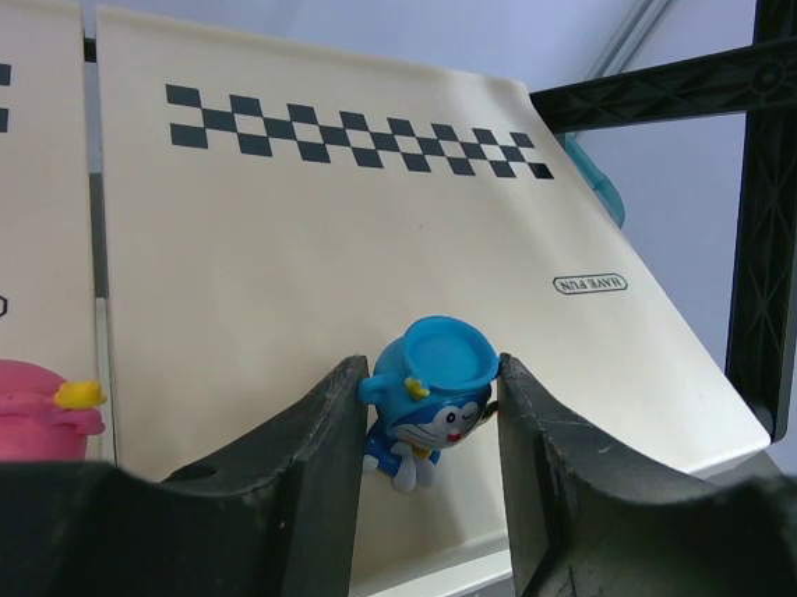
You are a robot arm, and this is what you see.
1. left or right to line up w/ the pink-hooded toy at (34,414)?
Left
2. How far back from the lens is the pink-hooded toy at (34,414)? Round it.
9 cm
